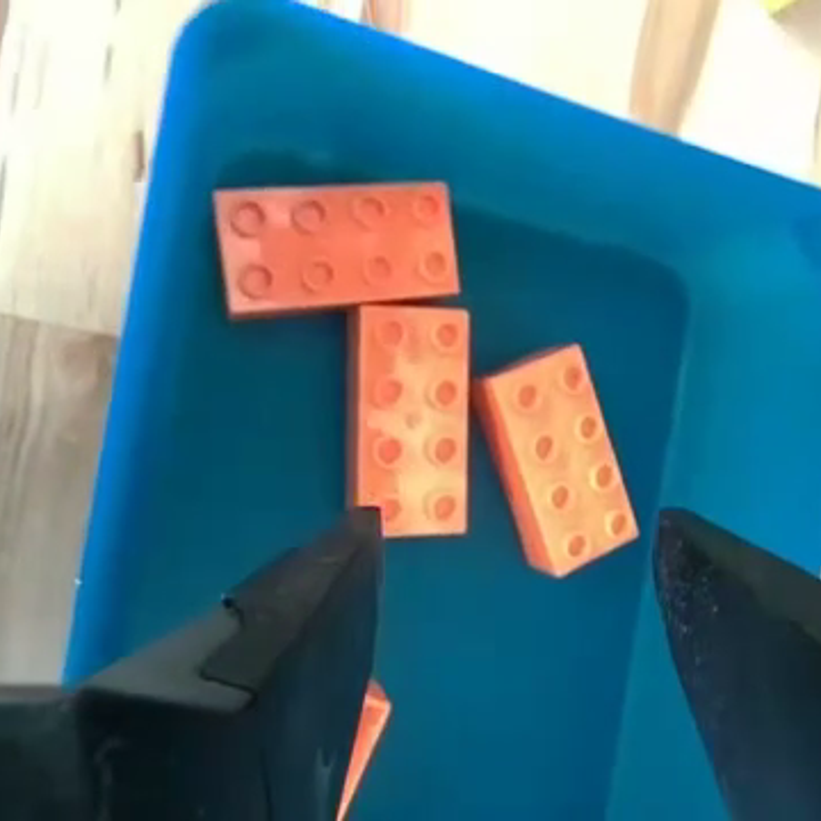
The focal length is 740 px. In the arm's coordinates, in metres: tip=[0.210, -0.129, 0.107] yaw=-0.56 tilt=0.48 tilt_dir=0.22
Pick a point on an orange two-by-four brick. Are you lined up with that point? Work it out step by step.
Orange two-by-four brick: at (329, 247)
Where the gripper would land: (372, 482)
Gap right in the picture ≈ -0.013 m
Gap up in the picture ≈ 0.064 m
Picture right, in the arm's axes = (cos(yaw), sin(yaw)) = (cos(-0.56), sin(-0.56)) = (0.847, -0.531)
Picture up, in the arm's axes = (-sin(yaw), cos(yaw)) = (0.531, 0.847)
Move = gap right × picture right + gap up × picture up = -0.013 × (0.847, -0.531) + 0.064 × (0.531, 0.847) = (0.023, 0.061) m
New position = tip + move = (0.210, -0.129) + (0.023, 0.061) = (0.233, -0.068) m
Length of the move = √(0.023² + 0.061²) = 0.065 m
Lined up (within 0.02 m)? 0.065 ≥ 0.02, so no
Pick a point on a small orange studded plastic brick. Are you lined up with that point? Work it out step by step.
Small orange studded plastic brick: at (409, 340)
Where the gripper would land: (372, 482)
Gap right in the picture ≈ 0.010 m
Gap up in the picture ≈ 0.039 m
Picture right, in the arm's axes = (cos(yaw), sin(yaw)) = (cos(-0.56), sin(-0.56)) = (0.847, -0.531)
Picture up, in the arm's axes = (-sin(yaw), cos(yaw)) = (0.531, 0.847)
Move = gap right × picture right + gap up × picture up = 0.010 × (0.847, -0.531) + 0.039 × (0.531, 0.847) = (0.029, 0.028) m
New position = tip + move = (0.210, -0.129) + (0.029, 0.028) = (0.239, -0.101) m
Length of the move = √(0.029² + 0.028²) = 0.040 m
Lined up (within 0.02 m)? 0.040 ≥ 0.02, so no
